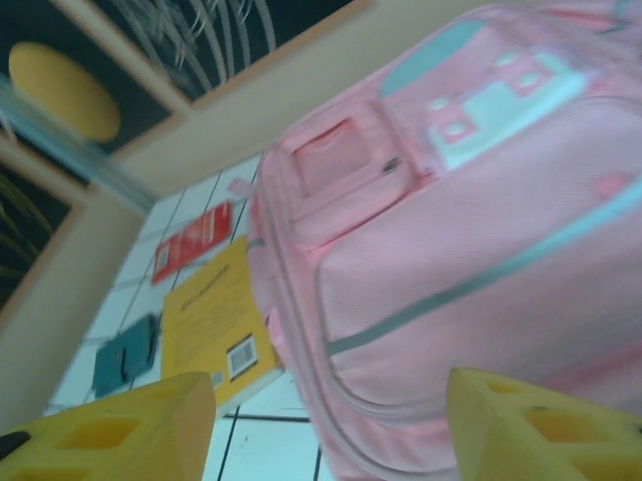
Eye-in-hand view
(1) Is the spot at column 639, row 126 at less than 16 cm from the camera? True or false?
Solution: False.
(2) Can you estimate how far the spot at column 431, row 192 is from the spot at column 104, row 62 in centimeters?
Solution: 56.1 cm.
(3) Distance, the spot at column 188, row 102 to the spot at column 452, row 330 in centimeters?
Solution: 56.8 cm.
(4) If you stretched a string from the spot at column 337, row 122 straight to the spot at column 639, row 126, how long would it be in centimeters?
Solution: 24.9 cm.
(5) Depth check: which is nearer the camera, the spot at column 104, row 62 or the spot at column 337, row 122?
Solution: The spot at column 337, row 122.
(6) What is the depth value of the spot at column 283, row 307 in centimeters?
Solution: 29.8 cm.
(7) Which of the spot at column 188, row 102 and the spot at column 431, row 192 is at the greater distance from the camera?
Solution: The spot at column 188, row 102.
